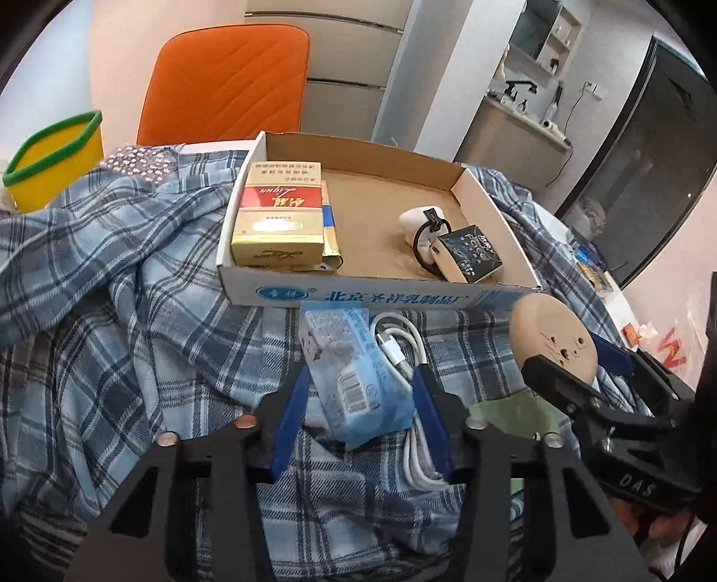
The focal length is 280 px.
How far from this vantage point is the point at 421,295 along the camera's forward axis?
17.6 centimetres

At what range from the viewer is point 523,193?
36.9 cm

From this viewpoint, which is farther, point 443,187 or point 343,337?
point 443,187

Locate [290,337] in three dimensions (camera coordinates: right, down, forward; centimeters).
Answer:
(-4.1, 2.8, 16.2)

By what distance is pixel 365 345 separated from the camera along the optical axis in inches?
5.13

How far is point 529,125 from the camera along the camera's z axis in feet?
3.331

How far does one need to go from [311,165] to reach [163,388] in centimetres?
18.3

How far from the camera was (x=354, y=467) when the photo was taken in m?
0.125

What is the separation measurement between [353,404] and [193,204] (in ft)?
0.660

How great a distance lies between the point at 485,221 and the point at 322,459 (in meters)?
0.262

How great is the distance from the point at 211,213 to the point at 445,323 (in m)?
0.214

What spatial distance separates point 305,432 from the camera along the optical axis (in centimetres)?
12.3

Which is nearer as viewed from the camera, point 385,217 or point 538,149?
point 385,217

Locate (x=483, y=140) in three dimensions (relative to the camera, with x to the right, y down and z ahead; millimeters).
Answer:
(615, -749, 1117)

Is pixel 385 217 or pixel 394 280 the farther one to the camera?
pixel 385 217

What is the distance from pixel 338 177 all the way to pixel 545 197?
1967 mm

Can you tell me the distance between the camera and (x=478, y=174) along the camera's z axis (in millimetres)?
390

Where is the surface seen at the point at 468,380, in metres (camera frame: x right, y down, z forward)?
(0.076, 0.061, 0.173)

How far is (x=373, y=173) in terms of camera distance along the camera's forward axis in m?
0.288

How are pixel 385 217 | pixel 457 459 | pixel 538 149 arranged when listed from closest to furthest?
pixel 457 459 < pixel 385 217 < pixel 538 149

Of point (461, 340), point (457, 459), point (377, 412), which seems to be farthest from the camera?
point (461, 340)

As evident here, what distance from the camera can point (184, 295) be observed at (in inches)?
6.09

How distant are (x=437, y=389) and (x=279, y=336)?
0.100m
